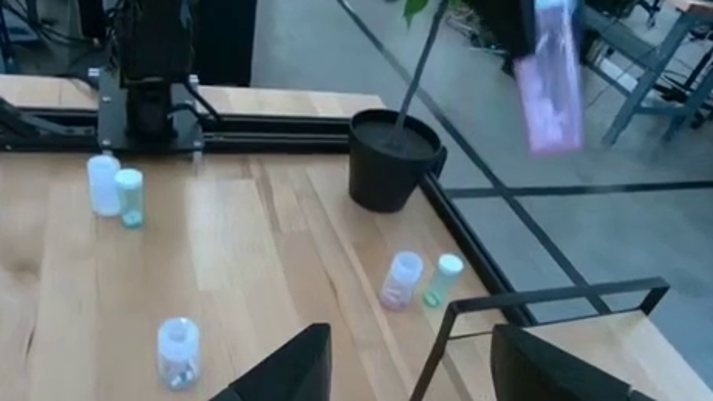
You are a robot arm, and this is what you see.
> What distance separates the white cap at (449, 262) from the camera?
54.0 cm.
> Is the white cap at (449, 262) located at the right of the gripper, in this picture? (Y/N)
Y.
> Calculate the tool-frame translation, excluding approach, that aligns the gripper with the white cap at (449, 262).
8.3 cm to the right, 12.8 cm down.
